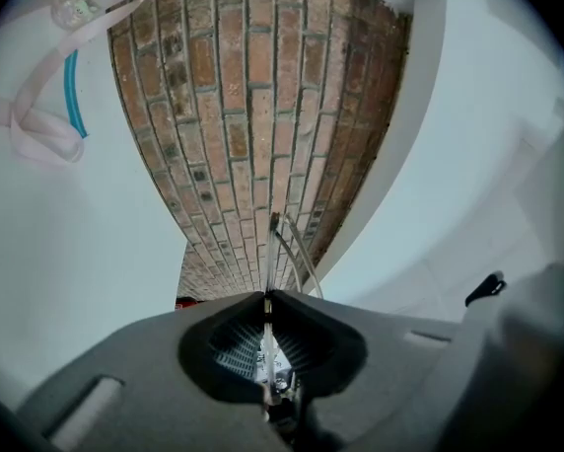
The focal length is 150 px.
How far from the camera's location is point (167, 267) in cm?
39.5

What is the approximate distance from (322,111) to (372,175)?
9.83 inches

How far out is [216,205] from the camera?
469 mm

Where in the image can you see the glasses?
(285, 246)

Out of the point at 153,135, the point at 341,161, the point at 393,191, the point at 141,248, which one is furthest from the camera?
the point at 341,161

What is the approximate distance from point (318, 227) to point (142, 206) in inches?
26.73

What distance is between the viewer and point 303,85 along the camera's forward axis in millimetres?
260

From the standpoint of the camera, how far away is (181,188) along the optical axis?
1.262 feet

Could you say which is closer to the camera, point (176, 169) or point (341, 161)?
point (176, 169)

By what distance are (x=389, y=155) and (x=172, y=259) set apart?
74.8 cm

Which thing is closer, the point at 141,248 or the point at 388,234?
the point at 141,248

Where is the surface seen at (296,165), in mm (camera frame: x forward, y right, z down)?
(424, 44, -180)

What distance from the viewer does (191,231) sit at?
0.54 metres

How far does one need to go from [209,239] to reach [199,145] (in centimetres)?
40.4

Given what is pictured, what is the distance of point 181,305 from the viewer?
121.3 cm

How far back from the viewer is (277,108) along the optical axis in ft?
0.95

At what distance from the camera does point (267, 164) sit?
401 millimetres

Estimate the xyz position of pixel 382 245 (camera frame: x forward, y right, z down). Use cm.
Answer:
(63.9, 47.3, 9.2)
